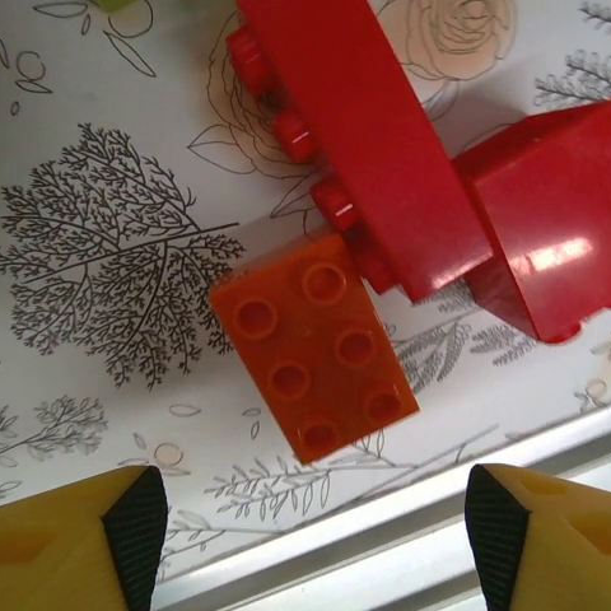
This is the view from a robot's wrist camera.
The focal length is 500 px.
Tallying items from right to left across the image, does the red block near 563,217 get tallied before the metal rail near 423,521?

yes

To increase the gap between the long red brick near 365,140 and the red block near 563,217 by moving only the long red brick near 365,140, do I sweep it right or left in the image?

left

Say someone nudges the metal rail near 423,521 straight away from the middle of the picture. Would it slide right or left?

right

